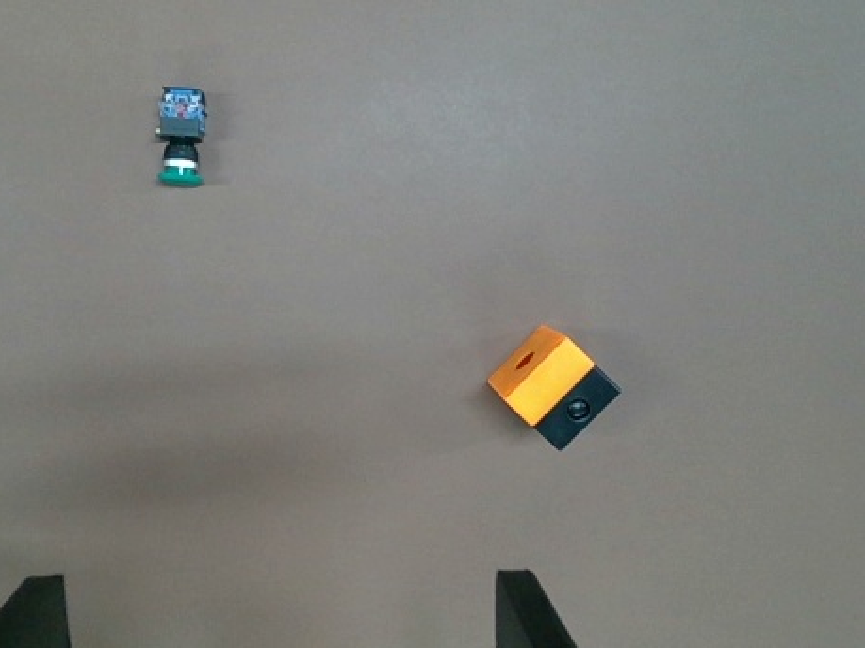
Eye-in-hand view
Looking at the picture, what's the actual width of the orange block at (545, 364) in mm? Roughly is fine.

72

